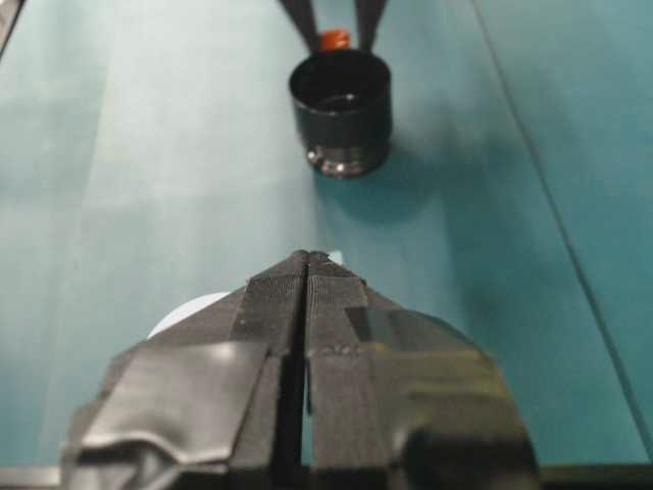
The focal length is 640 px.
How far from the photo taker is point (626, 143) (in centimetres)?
46.5

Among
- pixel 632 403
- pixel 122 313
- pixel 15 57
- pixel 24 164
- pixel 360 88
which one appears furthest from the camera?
pixel 15 57

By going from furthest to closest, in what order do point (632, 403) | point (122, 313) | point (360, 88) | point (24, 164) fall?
point (24, 164) → point (360, 88) → point (122, 313) → point (632, 403)

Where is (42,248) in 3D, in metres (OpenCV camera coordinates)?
(-0.218, -0.019, 0.464)

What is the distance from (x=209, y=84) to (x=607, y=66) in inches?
13.18

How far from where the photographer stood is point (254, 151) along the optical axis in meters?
0.500

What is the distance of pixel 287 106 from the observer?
20.78 inches

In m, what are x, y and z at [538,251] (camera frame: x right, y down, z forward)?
(0.129, -0.015, 0.416)

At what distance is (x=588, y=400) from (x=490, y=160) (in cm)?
19.4

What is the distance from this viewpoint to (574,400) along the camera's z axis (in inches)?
13.93

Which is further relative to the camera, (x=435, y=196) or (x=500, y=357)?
(x=435, y=196)

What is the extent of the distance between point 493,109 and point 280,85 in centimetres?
18.0

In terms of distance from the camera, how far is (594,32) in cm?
54.4

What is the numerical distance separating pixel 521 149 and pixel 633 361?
182mm

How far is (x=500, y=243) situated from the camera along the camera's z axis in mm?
423

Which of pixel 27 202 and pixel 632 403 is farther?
pixel 27 202

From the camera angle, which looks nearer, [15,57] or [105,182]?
[105,182]

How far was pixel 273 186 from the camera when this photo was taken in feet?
1.562

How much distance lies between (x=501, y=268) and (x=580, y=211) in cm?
7.4

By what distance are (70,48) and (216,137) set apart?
0.724 feet

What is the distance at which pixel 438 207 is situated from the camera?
446 millimetres

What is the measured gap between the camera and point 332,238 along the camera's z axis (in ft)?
1.445

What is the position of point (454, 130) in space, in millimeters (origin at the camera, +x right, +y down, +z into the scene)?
(88, -111, 491)
